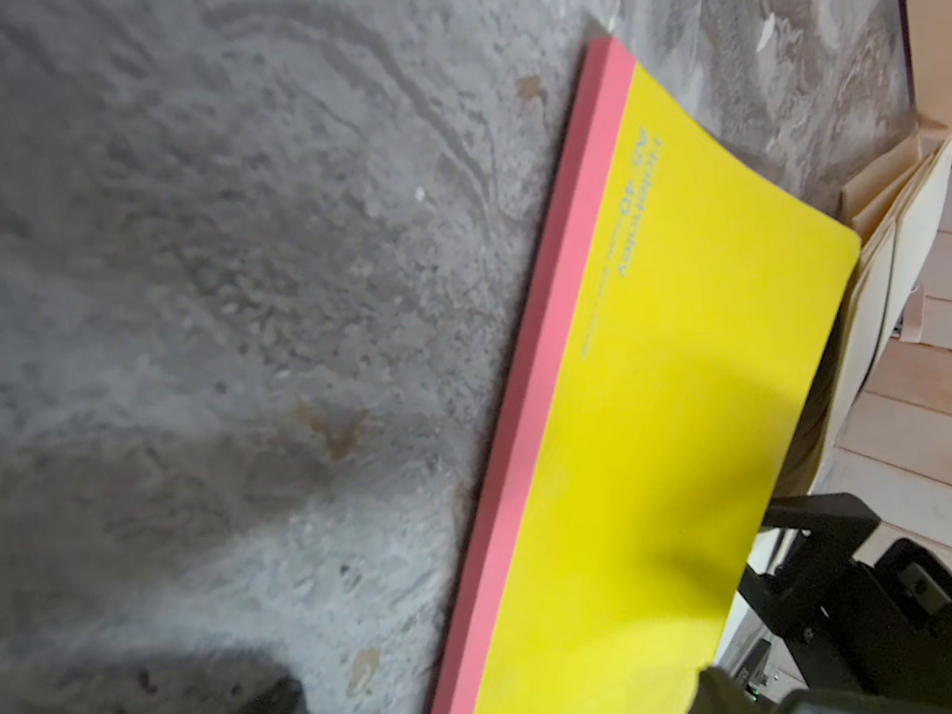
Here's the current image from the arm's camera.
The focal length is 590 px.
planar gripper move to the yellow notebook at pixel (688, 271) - 1.8 inches right, then 1.6 inches up
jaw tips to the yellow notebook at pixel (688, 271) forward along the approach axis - 3.1 inches
